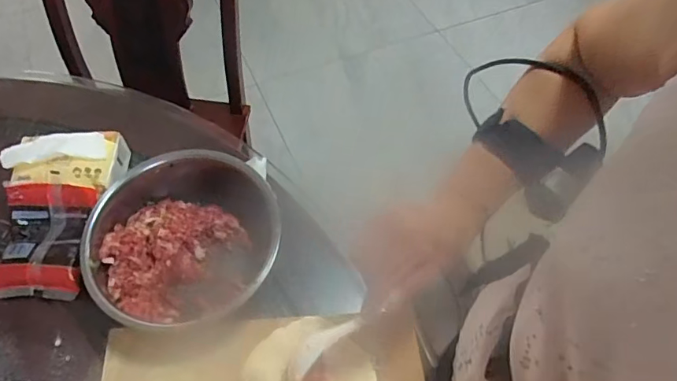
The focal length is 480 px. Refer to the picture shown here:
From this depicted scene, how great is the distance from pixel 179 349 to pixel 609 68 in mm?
500

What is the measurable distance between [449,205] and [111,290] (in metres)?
0.384

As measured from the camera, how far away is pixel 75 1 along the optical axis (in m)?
0.988

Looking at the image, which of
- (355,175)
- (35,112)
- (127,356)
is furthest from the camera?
(355,175)

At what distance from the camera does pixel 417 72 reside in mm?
1886

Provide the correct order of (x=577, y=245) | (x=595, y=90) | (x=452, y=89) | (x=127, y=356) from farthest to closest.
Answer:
(x=452, y=89)
(x=127, y=356)
(x=595, y=90)
(x=577, y=245)

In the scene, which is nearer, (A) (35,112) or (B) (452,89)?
(A) (35,112)

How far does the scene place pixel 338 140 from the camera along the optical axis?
1823 mm

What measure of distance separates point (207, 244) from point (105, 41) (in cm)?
71.5

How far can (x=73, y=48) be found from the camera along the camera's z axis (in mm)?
1101

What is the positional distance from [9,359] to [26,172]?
0.751 feet

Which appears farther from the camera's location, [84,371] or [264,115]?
[264,115]

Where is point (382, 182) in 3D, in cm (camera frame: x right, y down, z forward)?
(15.3, -3.2, 172.7)

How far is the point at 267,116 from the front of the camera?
1832mm

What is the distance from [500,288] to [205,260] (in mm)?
345

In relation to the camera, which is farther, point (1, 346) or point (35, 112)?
point (35, 112)

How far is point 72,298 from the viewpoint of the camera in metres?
0.564

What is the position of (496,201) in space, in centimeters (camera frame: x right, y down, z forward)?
(13.6, 0.9, 43.4)

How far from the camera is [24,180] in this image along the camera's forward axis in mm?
589

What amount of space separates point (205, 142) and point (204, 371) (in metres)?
0.342

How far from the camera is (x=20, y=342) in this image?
0.542 m

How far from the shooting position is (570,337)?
1.013ft

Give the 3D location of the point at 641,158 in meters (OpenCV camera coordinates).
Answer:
(0.163, -0.018, 0.275)
